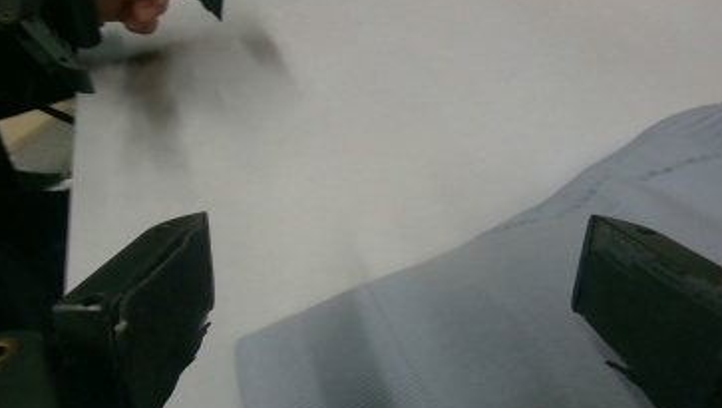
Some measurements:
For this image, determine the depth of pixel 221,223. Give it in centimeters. 23.9 centimeters
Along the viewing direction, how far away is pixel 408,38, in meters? 0.333 meters
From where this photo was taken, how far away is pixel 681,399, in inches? 2.7 inches
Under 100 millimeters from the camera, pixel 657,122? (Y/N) N
